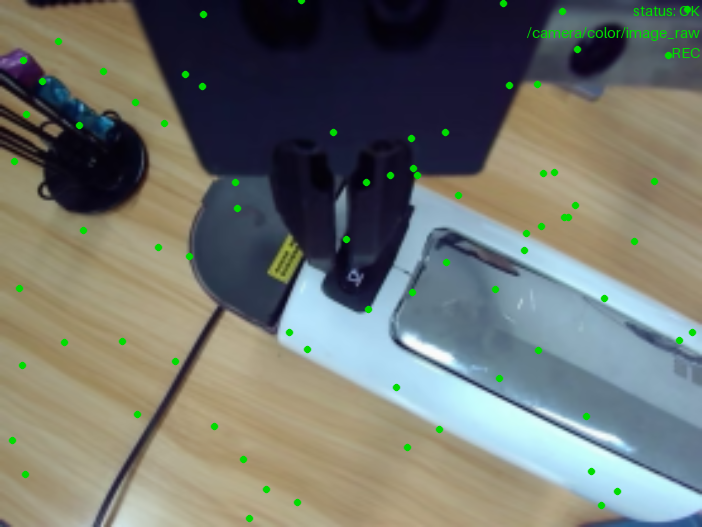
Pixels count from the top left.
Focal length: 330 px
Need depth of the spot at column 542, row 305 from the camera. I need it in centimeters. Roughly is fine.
Roughly 13 cm.
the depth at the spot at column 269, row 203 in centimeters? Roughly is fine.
Roughly 18 cm.
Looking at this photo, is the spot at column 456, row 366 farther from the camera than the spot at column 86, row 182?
No.
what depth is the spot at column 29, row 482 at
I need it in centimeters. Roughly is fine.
Roughly 30 cm.
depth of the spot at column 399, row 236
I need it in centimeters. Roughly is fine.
Roughly 13 cm.
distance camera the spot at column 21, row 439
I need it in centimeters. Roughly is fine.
Roughly 31 cm.
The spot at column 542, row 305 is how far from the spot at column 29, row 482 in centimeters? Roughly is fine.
Roughly 47 cm.
